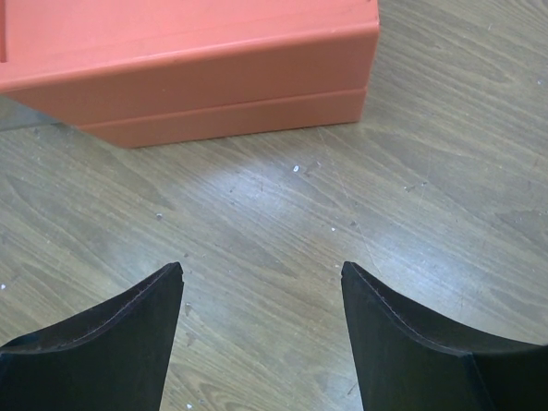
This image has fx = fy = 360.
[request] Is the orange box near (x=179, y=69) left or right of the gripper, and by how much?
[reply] left 4.9 cm
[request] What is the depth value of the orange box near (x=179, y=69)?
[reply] 20.9 cm
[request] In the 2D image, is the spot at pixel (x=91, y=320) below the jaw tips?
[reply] yes
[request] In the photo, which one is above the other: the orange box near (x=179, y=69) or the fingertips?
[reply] the orange box near (x=179, y=69)
